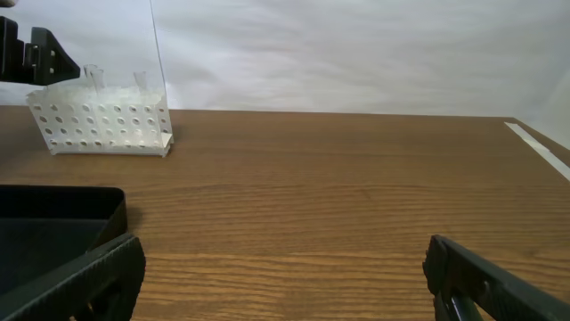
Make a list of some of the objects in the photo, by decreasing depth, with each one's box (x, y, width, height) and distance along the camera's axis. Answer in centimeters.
1. clear test tube: [90, 69, 16, 27]; 45.0 cm
2. black plastic tray: [0, 185, 126, 111]; 31.9 cm

